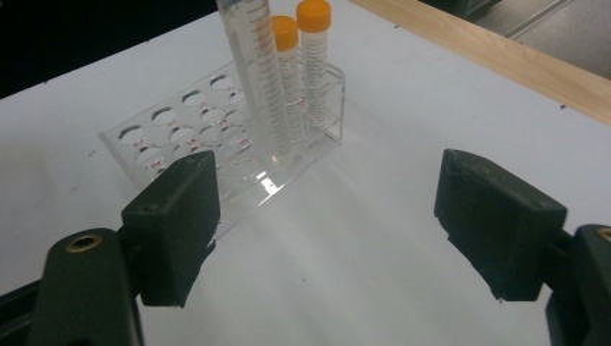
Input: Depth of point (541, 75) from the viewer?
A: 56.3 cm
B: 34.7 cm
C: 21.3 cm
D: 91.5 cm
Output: B: 34.7 cm
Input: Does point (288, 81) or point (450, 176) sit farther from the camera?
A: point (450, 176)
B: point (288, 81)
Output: B: point (288, 81)
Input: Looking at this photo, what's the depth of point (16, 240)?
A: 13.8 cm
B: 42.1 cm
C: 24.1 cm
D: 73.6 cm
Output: C: 24.1 cm
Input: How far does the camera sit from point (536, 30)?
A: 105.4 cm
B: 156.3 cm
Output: B: 156.3 cm
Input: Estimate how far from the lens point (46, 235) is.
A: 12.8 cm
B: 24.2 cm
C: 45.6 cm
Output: B: 24.2 cm
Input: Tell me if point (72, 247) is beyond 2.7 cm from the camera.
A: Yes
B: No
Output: A: Yes
